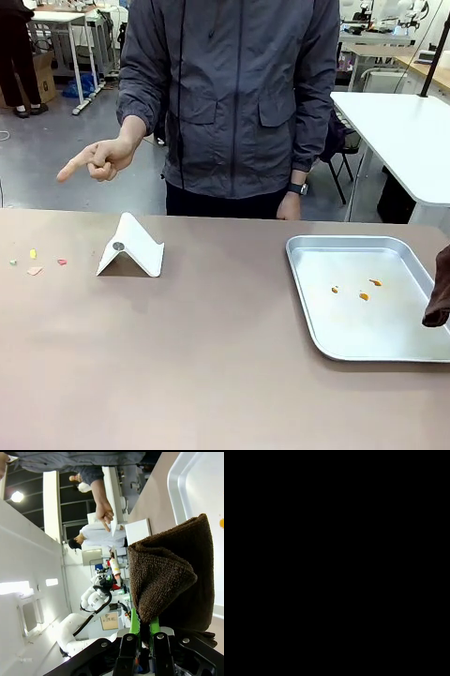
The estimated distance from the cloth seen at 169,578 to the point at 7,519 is 3.16 meters.
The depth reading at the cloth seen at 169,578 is 0.11 meters.
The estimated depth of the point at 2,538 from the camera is 2.31 meters.
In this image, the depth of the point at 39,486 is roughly 5.45 meters.
